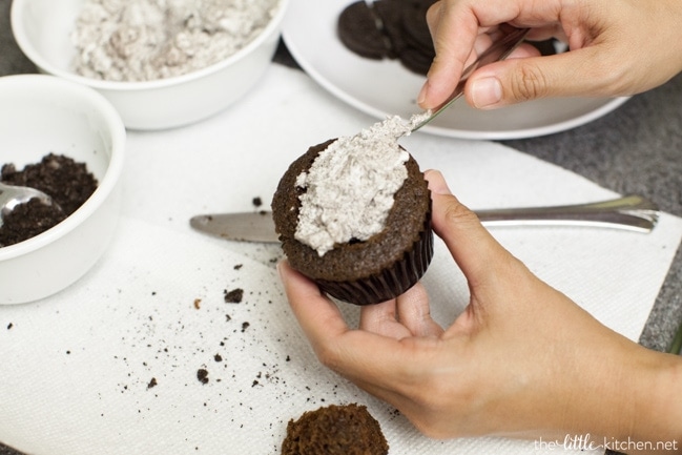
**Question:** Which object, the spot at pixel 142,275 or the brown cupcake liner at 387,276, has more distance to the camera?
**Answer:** the spot at pixel 142,275

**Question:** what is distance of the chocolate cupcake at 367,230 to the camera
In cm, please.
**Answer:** 41.6 centimeters

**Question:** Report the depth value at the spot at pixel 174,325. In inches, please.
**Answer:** 19.1 inches

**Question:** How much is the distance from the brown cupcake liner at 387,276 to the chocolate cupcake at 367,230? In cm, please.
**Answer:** 2.2 centimeters

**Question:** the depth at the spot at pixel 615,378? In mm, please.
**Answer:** 410 millimeters

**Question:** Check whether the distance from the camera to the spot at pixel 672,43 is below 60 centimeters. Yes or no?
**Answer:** yes

